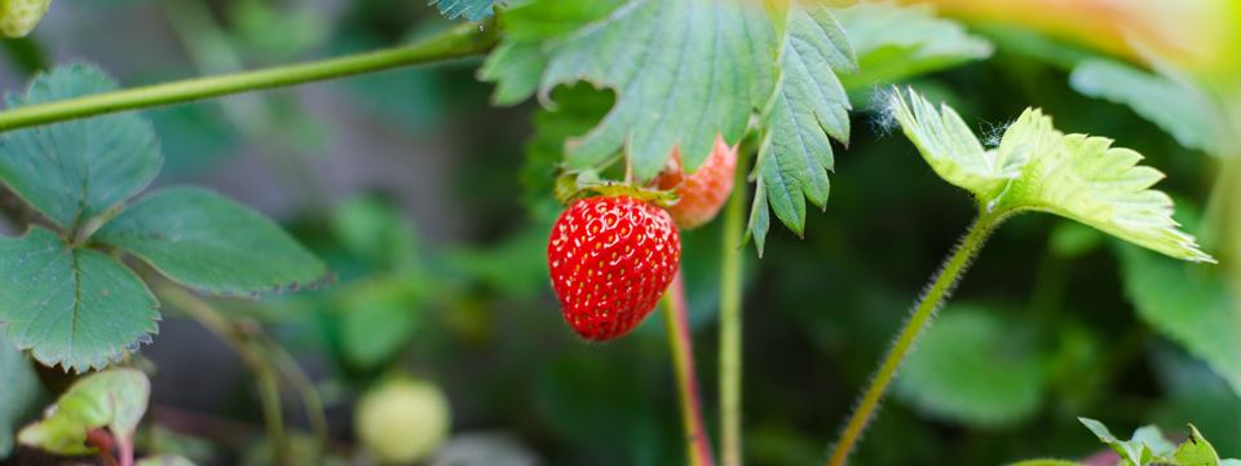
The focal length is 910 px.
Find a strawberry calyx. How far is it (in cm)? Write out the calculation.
Pixel: (606, 189)
Edge pixels: (556, 183), (679, 198)
Span in the image = √((679 - 556)² + (198 - 183)²) = 124 px
Real span ≈ 2.1 cm
Depth = focal length × real span / span in the image = 910 × 2.1 / 124 = 15.4 cm
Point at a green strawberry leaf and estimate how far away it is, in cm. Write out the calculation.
Pixel: (1049, 175)
Edge pixels: (896, 118), (1214, 260)
Span in the image = √((1214 - 896)² + (260 - 118)²) = 348 px
Real span ≈ 5.3 cm
Depth = focal length × real span / span in the image = 910 × 5.3 / 348 = 13.9 cm
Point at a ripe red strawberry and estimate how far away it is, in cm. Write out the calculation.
Pixel: (612, 263)
Edge pixels: (583, 337), (636, 198)
Span in the image = √((636 - 583)² + (337 - 198)²) = 149 px
Real span ≈ 2.5 cm
Depth = focal length × real span / span in the image = 910 × 2.5 / 149 = 15.3 cm
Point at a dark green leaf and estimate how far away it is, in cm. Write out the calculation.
Pixel: (211, 242)
Edge pixels: (113, 219), (325, 273)
Span in the image = √((325 - 113)² + (273 - 219)²) = 219 px
Real span ≈ 4.1 cm
Depth = focal length × real span / span in the image = 910 × 4.1 / 219 = 17.0 cm
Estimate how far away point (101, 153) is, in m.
0.173
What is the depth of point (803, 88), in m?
0.139
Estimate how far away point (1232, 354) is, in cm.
20.9
